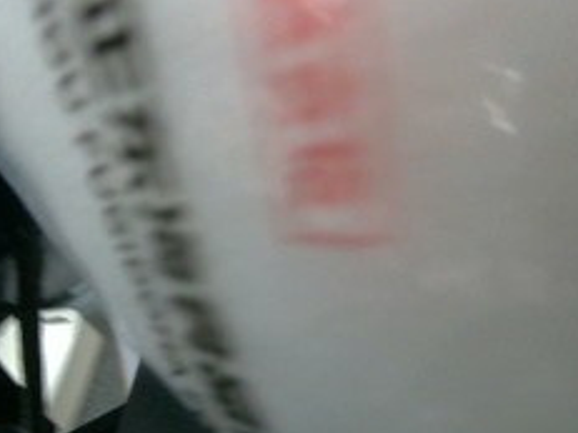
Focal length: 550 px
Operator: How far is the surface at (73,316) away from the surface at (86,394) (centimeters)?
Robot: Close to 16.0 centimetres.
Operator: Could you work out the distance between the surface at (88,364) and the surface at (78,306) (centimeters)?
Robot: Estimated: 15.7 centimetres.
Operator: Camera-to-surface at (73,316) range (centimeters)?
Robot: 115.1 centimetres.
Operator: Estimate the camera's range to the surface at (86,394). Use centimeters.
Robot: Maybe 110.0 centimetres.
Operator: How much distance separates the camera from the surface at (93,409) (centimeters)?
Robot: Around 107.7 centimetres.
